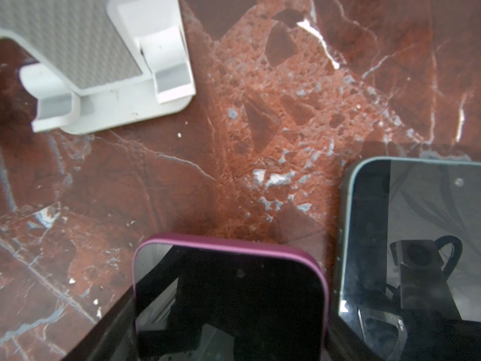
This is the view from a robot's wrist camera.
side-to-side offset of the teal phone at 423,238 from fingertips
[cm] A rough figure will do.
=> 9 cm right
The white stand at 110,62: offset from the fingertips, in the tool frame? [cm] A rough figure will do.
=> 4 cm left, 9 cm up, 2 cm forward
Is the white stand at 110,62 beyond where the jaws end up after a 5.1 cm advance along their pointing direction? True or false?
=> False
